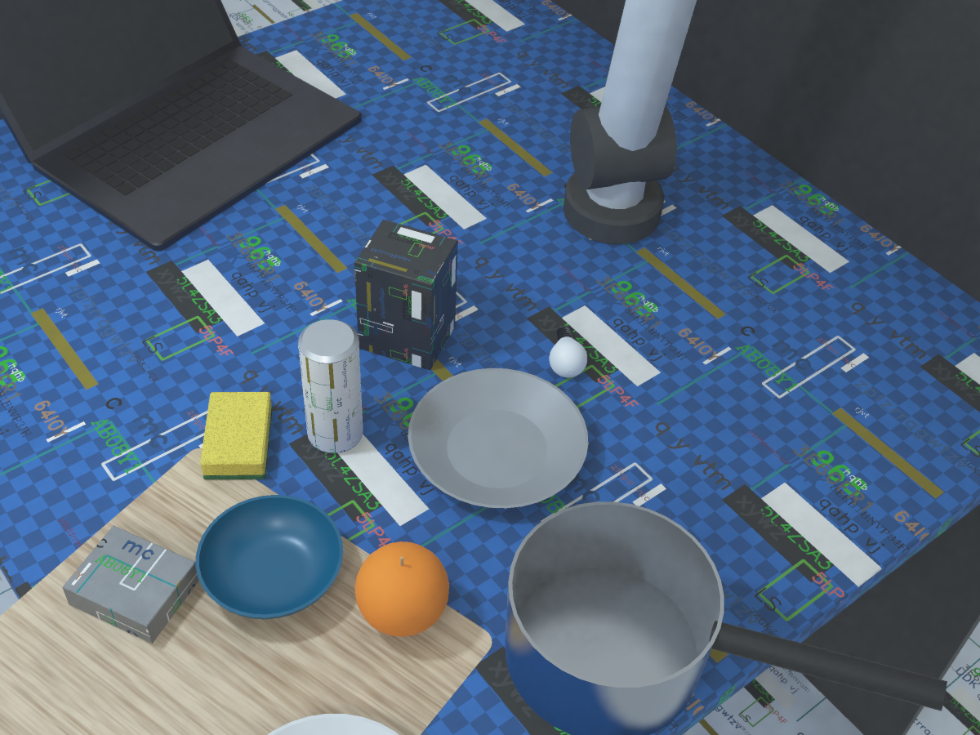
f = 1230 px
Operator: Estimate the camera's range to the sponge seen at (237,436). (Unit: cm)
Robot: 113.7 cm
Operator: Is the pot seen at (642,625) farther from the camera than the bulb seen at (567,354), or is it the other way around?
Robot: the bulb
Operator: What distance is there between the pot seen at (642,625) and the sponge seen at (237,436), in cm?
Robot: 40.7 cm
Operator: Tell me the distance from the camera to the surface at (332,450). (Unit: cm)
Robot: 115.3 cm
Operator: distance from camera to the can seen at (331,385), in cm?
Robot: 108.6 cm
